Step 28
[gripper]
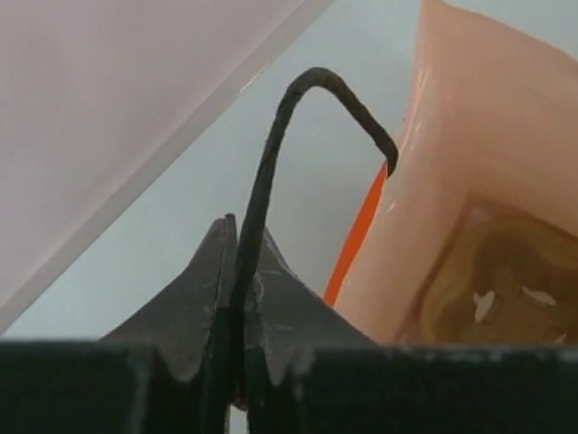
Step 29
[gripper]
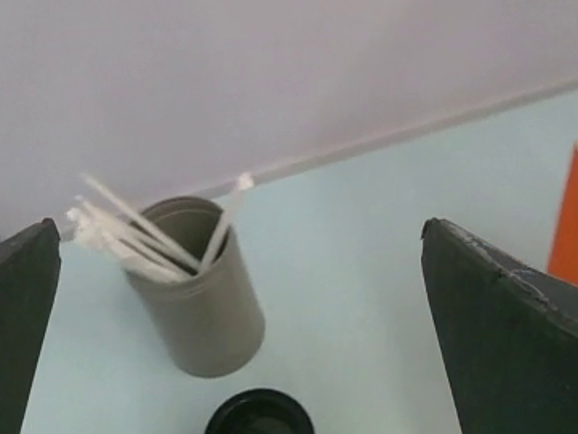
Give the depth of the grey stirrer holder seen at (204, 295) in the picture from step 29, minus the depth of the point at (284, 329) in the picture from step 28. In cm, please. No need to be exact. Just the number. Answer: 46
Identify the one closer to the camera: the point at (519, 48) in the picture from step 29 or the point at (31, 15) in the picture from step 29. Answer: point at (31, 15) in the picture from step 29
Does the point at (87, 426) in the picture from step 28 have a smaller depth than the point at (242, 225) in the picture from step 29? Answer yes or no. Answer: Yes.
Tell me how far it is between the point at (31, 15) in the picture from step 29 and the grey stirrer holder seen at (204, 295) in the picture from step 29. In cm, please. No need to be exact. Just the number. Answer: 34
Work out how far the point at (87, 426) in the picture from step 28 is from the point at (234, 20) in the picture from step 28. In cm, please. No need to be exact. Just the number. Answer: 52
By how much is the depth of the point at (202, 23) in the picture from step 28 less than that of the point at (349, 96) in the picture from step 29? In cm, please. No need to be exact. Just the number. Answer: 28
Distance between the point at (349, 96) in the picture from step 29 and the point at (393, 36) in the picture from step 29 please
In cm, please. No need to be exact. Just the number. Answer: 9
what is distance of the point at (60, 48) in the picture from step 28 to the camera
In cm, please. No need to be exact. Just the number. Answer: 43
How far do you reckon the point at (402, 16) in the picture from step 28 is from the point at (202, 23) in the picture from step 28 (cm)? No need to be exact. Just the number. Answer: 16
